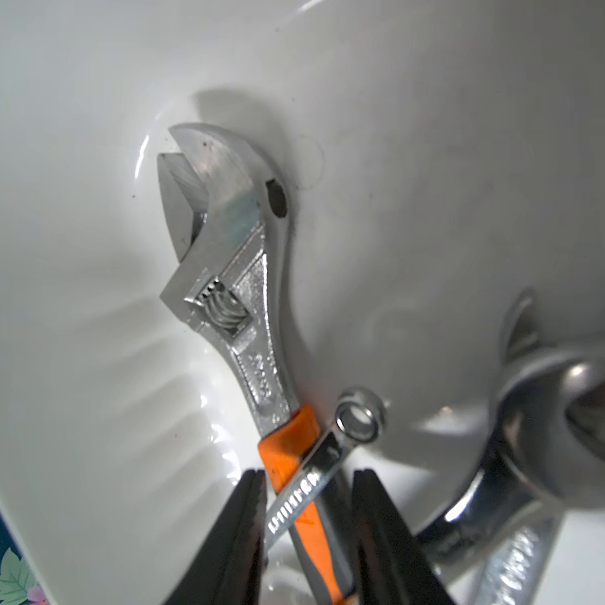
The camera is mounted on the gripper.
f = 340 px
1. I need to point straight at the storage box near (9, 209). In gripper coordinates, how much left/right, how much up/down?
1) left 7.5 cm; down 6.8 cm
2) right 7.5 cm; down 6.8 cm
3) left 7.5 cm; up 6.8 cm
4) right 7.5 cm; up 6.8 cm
3)
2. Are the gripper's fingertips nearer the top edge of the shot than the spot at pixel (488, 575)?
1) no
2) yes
2)
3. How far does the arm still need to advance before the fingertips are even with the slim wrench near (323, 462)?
0.6 cm
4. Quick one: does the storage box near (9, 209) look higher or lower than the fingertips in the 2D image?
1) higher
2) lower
1)
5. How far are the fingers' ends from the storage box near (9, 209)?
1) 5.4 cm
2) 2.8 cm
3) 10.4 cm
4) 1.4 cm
3)
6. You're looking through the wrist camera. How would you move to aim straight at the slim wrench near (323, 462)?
right 1.0 cm; up 0.4 cm
